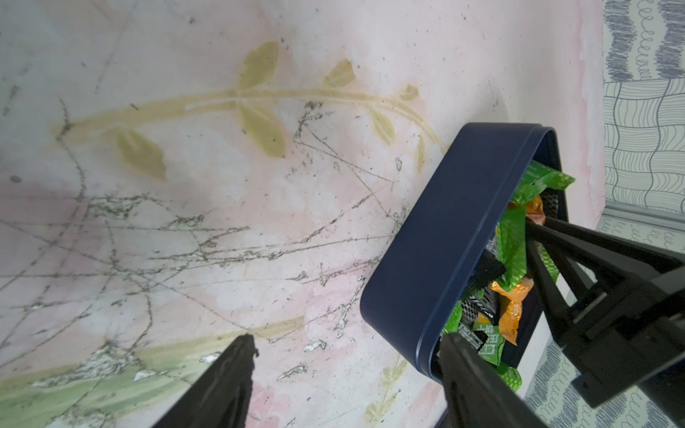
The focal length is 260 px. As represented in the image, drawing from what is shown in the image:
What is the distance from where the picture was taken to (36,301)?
0.097m

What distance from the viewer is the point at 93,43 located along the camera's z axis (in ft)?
0.288

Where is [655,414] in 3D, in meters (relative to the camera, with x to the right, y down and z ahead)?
(0.603, 0.361, 0.520)

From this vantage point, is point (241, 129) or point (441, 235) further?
point (441, 235)

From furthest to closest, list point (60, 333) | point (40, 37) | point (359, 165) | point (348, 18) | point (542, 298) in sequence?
point (542, 298) → point (359, 165) → point (348, 18) → point (60, 333) → point (40, 37)

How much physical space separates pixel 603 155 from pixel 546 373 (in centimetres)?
48.9

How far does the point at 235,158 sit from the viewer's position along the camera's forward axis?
123mm

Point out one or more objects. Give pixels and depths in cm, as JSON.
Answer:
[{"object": "box", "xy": [437, 235], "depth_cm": 18.2}]

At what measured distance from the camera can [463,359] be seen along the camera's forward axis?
8.2cm

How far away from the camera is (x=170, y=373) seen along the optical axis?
5.17 inches

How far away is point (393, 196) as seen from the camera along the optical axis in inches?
7.54

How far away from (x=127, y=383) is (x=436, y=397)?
0.310 m

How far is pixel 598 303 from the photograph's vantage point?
0.158 m

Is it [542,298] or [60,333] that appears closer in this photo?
[60,333]

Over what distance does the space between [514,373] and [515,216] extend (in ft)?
0.525

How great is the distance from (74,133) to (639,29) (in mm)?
642

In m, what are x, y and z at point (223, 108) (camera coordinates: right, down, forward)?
(-0.052, -0.043, 0.115)

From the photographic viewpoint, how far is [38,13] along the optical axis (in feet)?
0.260
